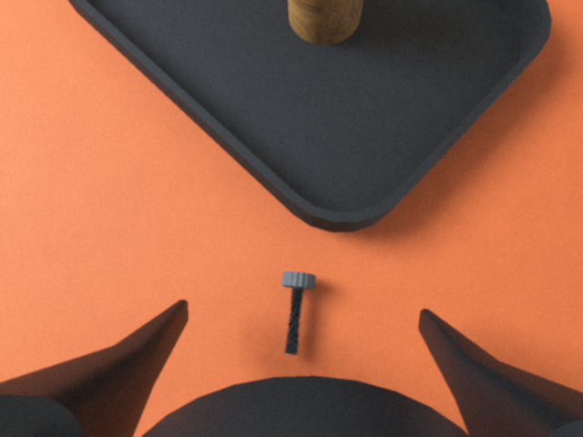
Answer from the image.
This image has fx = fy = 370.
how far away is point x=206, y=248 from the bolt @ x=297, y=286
About 49 mm apart.
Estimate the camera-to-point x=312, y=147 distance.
I'd say 181 mm.
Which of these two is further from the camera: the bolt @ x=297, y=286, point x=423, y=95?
I'd go with point x=423, y=95.
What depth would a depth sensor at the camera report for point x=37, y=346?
It's roughly 164 mm from the lens.
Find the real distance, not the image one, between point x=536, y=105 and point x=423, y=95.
Straight line: 57 mm.
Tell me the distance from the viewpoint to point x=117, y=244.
175 mm or so.
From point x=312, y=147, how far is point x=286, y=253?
It comes to 54 mm.
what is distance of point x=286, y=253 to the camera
Looks like 171 mm.
